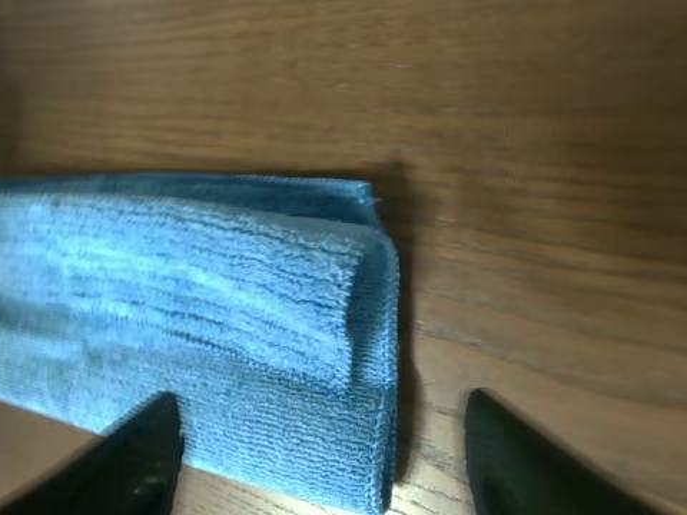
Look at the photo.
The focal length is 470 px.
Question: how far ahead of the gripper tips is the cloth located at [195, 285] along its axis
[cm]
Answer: Approx. 8.8 cm.

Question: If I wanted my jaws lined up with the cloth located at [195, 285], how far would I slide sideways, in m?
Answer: Left: 0.048 m.

